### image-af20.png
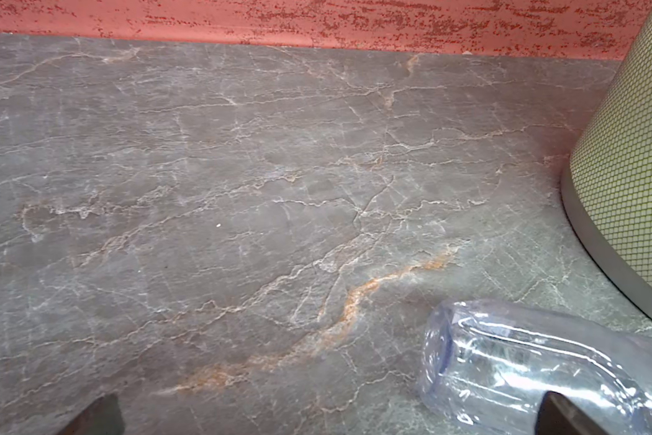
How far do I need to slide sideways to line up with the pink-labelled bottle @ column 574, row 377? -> Around 97 mm to the right.
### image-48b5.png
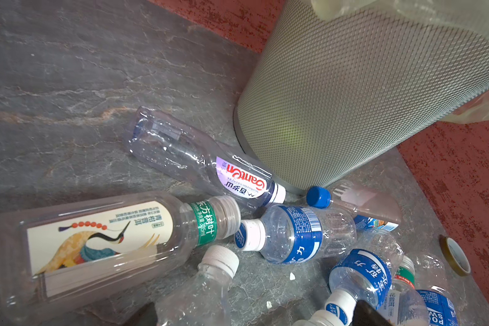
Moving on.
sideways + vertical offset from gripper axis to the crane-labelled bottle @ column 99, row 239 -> Move 96 mm to the left and 2 mm up.
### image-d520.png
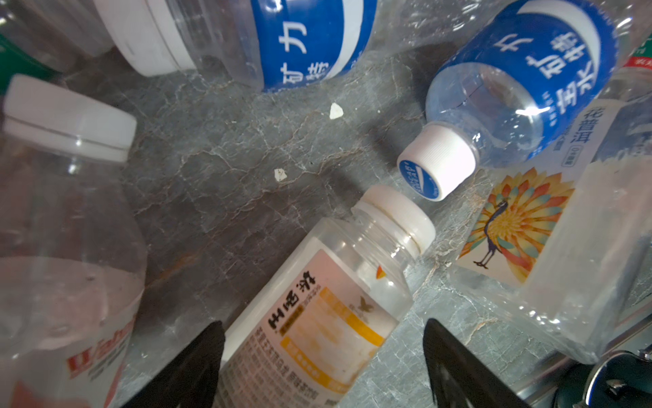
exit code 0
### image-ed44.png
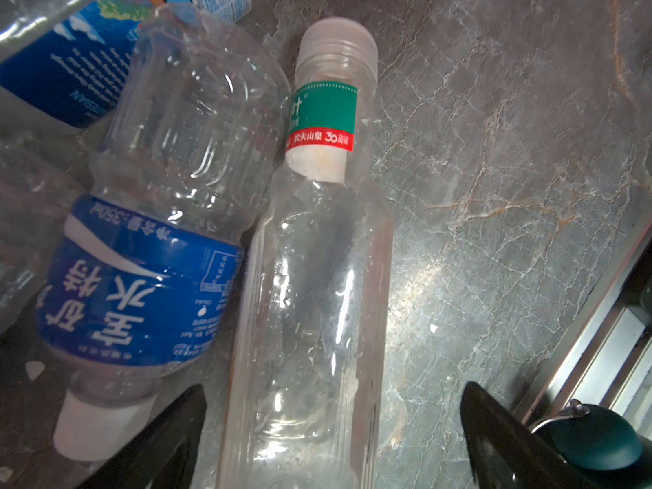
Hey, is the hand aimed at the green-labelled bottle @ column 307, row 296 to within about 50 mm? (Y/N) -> Y
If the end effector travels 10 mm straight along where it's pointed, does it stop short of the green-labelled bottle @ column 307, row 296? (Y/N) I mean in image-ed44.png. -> Y
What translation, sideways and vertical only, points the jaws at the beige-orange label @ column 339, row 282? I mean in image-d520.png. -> The move is 7 mm to the right and 24 mm up.
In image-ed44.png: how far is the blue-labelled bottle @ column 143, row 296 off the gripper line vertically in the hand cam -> 32 mm up relative to the gripper axis.
